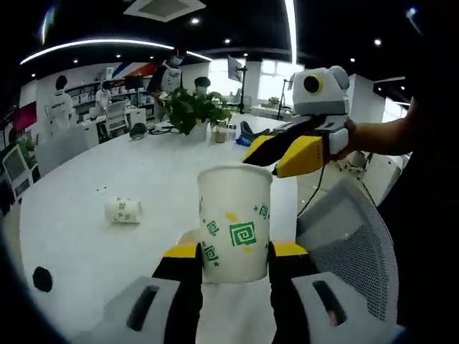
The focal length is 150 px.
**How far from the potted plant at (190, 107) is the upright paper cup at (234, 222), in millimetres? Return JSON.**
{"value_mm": 705}

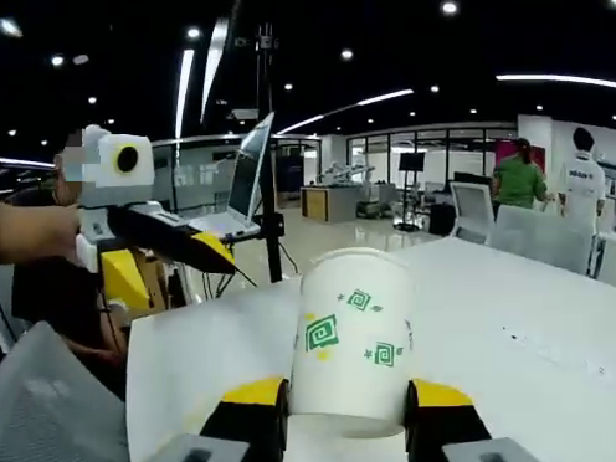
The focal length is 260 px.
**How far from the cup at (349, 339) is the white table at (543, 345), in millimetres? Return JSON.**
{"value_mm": 462}

